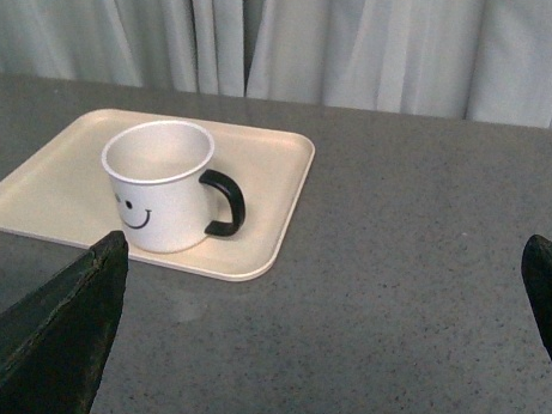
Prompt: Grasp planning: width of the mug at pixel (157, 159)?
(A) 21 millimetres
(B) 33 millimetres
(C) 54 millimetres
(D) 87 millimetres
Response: D

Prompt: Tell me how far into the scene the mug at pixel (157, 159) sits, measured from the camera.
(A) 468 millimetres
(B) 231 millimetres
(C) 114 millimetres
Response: A

